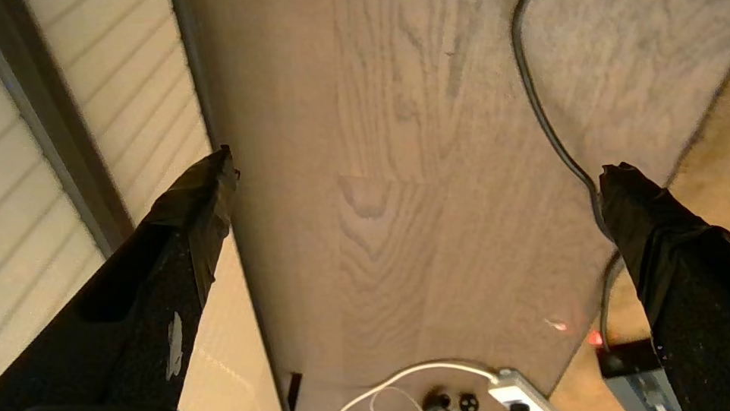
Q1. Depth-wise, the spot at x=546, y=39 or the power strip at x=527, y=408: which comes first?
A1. The spot at x=546, y=39 is closer to the camera.

